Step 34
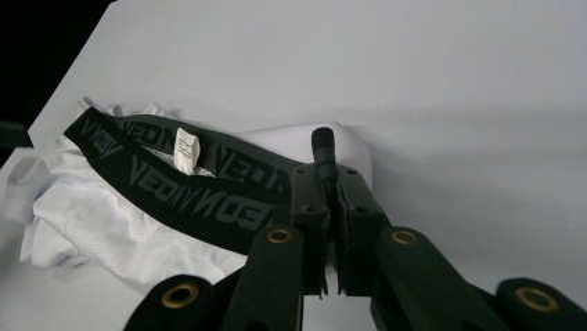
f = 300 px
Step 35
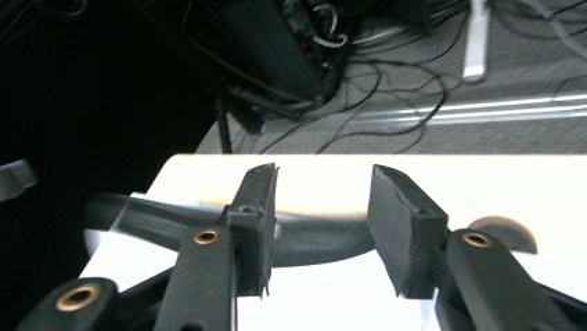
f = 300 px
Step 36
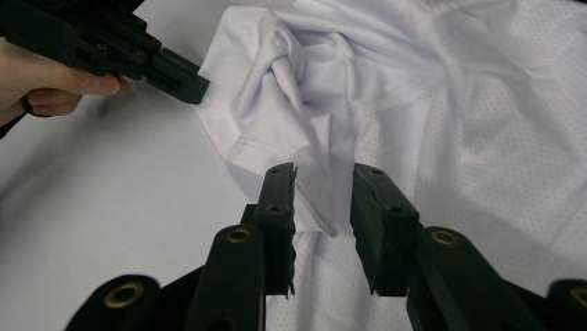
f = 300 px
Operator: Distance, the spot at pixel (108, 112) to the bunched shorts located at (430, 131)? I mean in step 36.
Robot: 27cm
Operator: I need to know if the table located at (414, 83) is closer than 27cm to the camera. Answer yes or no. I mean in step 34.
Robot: yes
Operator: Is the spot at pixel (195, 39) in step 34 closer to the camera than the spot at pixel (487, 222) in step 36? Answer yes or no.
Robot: no
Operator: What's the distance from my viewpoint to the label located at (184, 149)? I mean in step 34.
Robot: 20cm
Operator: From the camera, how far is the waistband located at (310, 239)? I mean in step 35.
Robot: 30cm
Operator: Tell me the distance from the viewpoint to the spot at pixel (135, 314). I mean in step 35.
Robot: 6cm
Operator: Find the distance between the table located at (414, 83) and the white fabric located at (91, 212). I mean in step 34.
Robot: 23cm
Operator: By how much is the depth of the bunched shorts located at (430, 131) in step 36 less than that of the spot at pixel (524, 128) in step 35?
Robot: 76cm
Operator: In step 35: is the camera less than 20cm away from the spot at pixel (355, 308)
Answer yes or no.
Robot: no
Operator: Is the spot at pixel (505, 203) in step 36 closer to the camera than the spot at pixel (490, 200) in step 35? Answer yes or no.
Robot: yes
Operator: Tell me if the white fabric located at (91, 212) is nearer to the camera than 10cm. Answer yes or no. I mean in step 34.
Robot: no
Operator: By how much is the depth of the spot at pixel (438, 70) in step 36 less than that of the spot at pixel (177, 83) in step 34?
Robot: 13cm
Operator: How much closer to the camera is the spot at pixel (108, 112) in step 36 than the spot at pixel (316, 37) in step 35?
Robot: 103cm
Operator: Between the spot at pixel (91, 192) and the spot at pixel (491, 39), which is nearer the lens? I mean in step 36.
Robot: the spot at pixel (491, 39)
